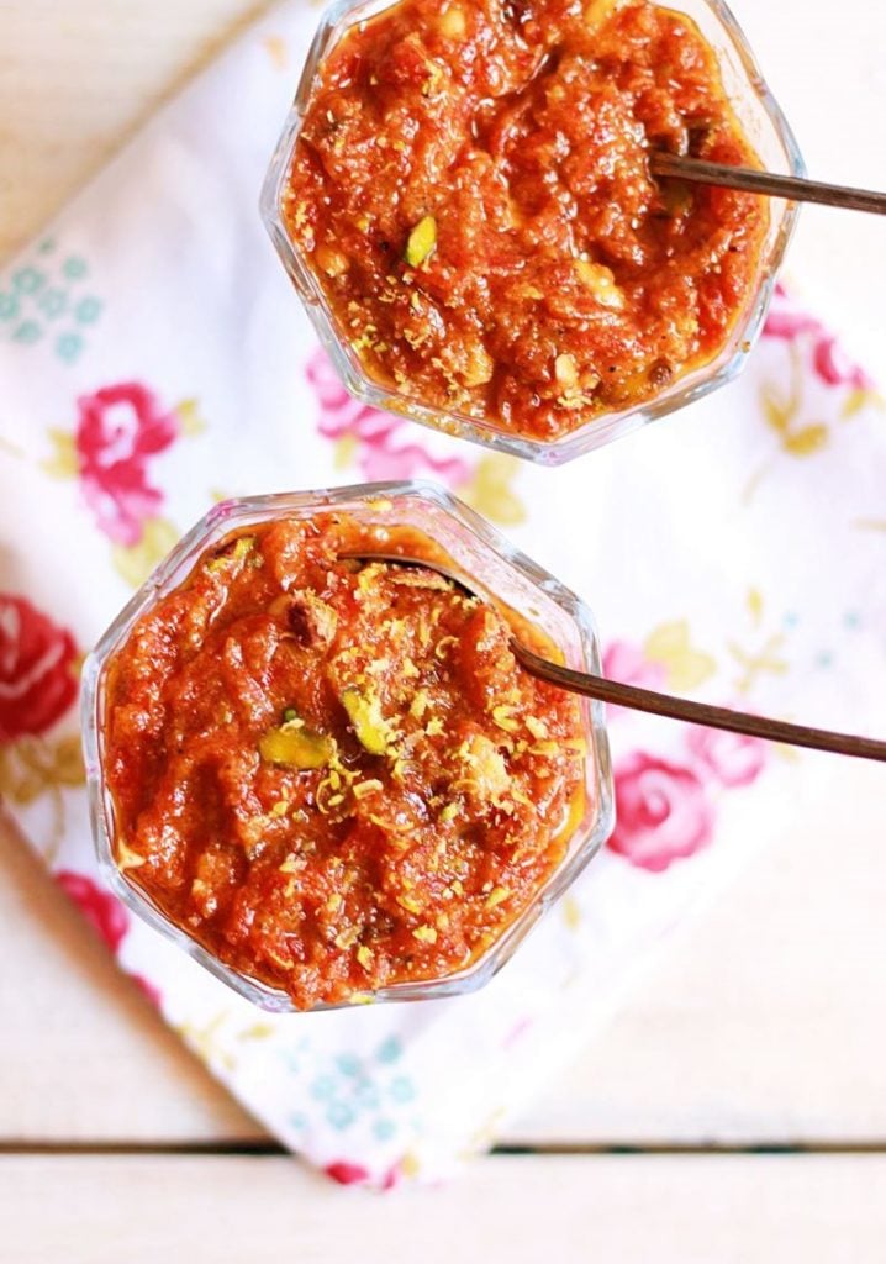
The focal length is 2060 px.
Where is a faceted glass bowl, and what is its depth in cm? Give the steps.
Location: (486, 580)
Opposite edges: (89, 796), (589, 615)
Size in pixels = √((589 − 89)² + (796 − 615)²) = 532 px
Physical size ≈ 8.9 cm
Distance from the camera = focal length × physical size / size in pixels = 2060 × 8.9 / 532 = 34.5 cm
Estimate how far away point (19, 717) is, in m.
0.372
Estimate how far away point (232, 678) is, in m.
0.323
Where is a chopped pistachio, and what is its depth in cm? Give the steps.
Location: (296, 748)
Opposite edges: (258, 743), (333, 751)
Size in pixels = √((333 − 258)² + (751 − 743)²) = 75 px
Physical size ≈ 1.2 cm
Distance from the camera = focal length × physical size / size in pixels = 2060 × 1.2 / 75 = 33.0 cm
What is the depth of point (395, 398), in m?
0.342
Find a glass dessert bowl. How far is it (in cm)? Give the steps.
Location: (344, 748)
Opposite edges: (173, 551), (515, 949)
Size in pixels = √((515 − 173)² + (949 − 551)²) = 525 px
Physical size ≈ 8.4 cm
Distance from the camera = focal length × physical size / size in pixels = 2060 × 8.4 / 525 = 33.0 cm
